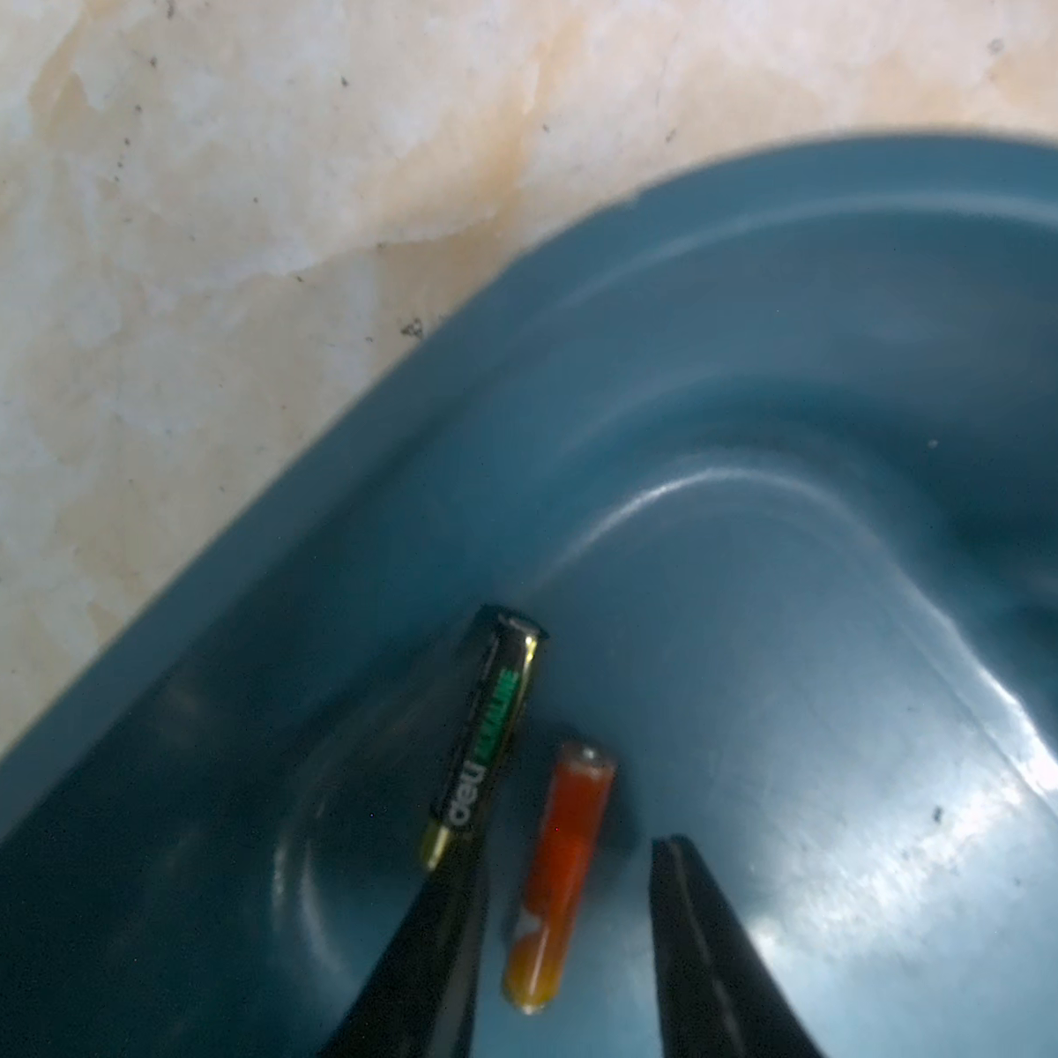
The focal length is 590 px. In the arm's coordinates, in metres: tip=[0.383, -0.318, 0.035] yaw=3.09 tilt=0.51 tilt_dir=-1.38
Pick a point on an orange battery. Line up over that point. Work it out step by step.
Orange battery: pixel (583, 777)
Going straight down, the gripper lands at: (592, 835)
Gap right in the picture ≈ -0.002 m
Gap up in the picture ≈ 0.010 m
Picture right, in the arm's axes = (cos(yaw), sin(yaw)) = (cos(3.09), sin(3.09)) = (-0.999, 0.052)
Picture up, in the arm's axes = (-sin(yaw), cos(yaw)) = (-0.052, -0.999)
Move = gap right × picture right + gap up × picture up = -0.002 × (-0.999, 0.052) + 0.010 × (-0.052, -0.999) = (0.001, -0.010) m
Goal = tip + move = (0.383, -0.318) + (0.001, -0.010) = (0.384, -0.328) m
Distance to move = √(0.001² + (-0.010)²) = 0.010 m
Lined up before moving (within 0.02 m)? 0.010 < 0.02, so yes
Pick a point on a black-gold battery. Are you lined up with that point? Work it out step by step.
Black-gold battery: pixel (507, 670)
Going straight down, the gripper lands at: (592, 835)
Gap right in the picture ≈ -0.014 m
Gap up in the picture ≈ 0.028 m
Picture right, in the arm's axes = (cos(yaw), sin(yaw)) = (cos(3.09), sin(3.09)) = (-0.999, 0.052)
Picture up, in the arm's axes = (-sin(yaw), cos(yaw)) = (-0.052, -0.999)
Move = gap right × picture right + gap up × picture up = -0.014 × (-0.999, 0.052) + 0.028 × (-0.052, -0.999) = (0.013, -0.029) m
Goal = tip + move = (0.383, -0.318) + (0.013, -0.029) = (0.396, -0.347) m
Distance to move = √(0.013² + (-0.029)²) = 0.032 m
Lined up (within 0.02 m)? 0.032 ≥ 0.02, so no
